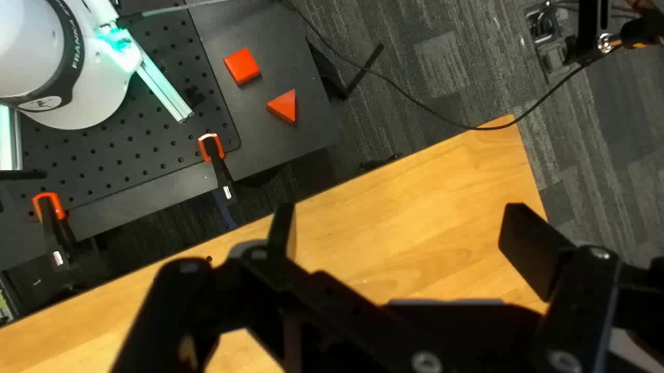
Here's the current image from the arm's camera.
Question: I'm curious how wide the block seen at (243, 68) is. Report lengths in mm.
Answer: 40 mm

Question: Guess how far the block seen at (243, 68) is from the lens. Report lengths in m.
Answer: 0.555 m

